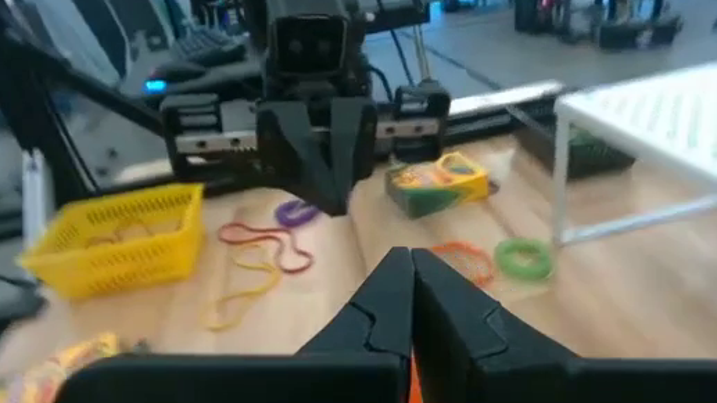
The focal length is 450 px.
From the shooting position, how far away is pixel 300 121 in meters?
0.26

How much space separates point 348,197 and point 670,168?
0.609ft

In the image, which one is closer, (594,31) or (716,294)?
(716,294)

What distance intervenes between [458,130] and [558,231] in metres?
0.26

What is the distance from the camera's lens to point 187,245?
44.5 cm

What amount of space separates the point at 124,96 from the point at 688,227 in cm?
61.8

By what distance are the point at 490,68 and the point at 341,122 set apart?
140.06 inches

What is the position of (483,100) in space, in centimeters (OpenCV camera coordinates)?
(21.2, -17.2, 75.0)

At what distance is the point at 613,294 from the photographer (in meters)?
0.34

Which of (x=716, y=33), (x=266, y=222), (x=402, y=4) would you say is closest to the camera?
(x=266, y=222)

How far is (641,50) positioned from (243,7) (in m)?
3.94

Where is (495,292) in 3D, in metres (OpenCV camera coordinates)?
(0.113, 0.075, 0.367)

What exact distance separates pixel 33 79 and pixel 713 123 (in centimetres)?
62.9

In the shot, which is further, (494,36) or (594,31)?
(494,36)

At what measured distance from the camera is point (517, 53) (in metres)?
3.78

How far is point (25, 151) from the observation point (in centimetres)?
53.3

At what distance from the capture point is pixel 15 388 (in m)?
0.32

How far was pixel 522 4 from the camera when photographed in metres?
4.03

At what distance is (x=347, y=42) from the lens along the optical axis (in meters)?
0.28

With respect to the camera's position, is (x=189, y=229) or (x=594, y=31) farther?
(x=594, y=31)

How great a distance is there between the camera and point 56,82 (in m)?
0.52

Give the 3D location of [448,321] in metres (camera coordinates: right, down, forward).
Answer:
(0.014, 0.019, 0.070)

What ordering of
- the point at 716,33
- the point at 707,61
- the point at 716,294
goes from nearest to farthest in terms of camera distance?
the point at 716,294
the point at 707,61
the point at 716,33
